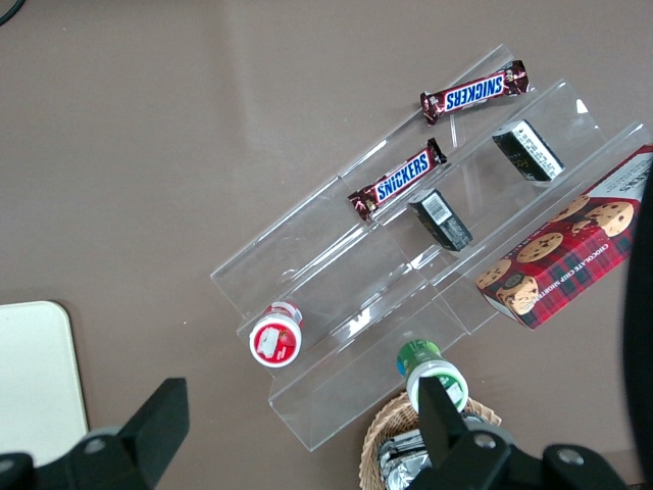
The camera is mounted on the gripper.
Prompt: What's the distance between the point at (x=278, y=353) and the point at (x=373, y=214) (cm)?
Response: 21.1 centimetres

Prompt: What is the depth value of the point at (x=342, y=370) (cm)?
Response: 51.6 centimetres

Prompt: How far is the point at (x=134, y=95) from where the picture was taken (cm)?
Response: 56.6 centimetres

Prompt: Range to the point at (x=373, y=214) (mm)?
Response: 522 millimetres

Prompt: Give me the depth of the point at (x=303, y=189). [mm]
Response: 583 millimetres

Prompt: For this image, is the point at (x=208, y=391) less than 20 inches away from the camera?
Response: no

